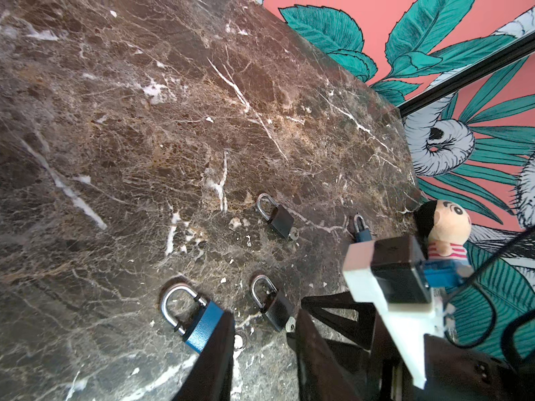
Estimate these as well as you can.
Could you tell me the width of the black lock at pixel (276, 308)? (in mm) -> around 30 millimeters
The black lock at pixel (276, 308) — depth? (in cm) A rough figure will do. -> around 25 centimeters
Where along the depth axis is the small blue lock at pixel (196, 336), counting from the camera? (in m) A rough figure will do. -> around 0.19 meters
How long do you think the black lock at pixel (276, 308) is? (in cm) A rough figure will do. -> around 6 centimeters
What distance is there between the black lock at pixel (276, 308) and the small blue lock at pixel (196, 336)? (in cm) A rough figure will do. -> around 9 centimeters
